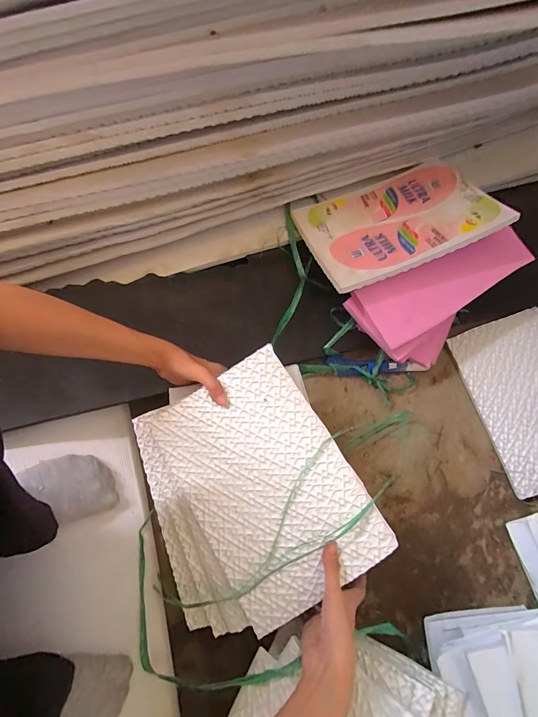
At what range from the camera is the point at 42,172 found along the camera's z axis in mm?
501

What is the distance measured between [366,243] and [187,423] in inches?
14.63

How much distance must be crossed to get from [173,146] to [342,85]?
0.268 metres

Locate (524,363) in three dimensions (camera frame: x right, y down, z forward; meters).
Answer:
(0.427, 0.009, 0.563)

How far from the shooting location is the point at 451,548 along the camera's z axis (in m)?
0.497

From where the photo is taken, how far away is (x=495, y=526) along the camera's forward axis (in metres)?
0.510

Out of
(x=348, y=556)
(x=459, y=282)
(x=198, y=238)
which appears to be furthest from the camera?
(x=198, y=238)

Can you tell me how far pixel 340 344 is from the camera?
1.798 feet

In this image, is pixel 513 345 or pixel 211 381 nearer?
pixel 211 381

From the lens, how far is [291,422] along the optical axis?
1.322ft

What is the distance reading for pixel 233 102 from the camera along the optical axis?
484 mm

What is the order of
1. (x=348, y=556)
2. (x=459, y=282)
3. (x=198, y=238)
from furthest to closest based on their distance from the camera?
(x=198, y=238) > (x=459, y=282) > (x=348, y=556)

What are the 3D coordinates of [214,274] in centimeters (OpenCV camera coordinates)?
(-9.0, -13.8, 55.5)

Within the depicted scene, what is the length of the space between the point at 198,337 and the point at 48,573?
36.7 cm

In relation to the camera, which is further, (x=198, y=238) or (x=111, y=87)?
(x=198, y=238)

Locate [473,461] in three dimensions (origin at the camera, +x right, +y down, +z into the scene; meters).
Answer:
(0.319, 0.160, 0.527)

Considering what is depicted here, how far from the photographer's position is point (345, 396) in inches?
21.88

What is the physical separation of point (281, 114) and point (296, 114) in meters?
0.024

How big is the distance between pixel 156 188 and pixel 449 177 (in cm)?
46.5

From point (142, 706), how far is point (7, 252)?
63.6 cm

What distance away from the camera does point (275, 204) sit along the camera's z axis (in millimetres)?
564

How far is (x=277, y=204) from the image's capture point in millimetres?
565

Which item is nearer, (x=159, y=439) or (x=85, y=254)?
(x=159, y=439)
